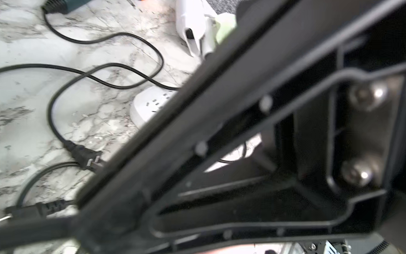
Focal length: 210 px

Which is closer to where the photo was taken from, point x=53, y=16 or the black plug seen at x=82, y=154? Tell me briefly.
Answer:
the black plug seen at x=82, y=154
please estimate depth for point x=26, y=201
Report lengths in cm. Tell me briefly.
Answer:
Depth: 22.0 cm.
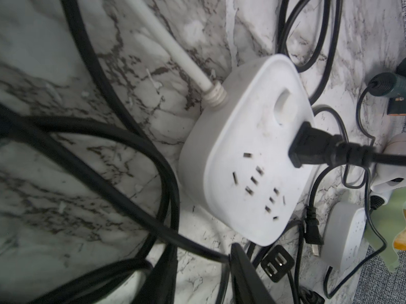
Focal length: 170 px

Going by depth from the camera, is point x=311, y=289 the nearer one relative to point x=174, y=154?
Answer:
no
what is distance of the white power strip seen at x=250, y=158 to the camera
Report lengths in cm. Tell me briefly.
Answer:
Somewhere near 9.0 cm.
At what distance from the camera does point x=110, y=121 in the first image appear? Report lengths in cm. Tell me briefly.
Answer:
Point x=110, y=121 in the first image sits about 30.9 cm away.
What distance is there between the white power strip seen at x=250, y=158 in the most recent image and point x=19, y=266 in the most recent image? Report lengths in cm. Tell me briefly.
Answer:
About 10.7 cm.
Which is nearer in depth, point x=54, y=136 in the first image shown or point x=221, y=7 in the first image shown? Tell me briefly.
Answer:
The nearer one is point x=54, y=136 in the first image shown.
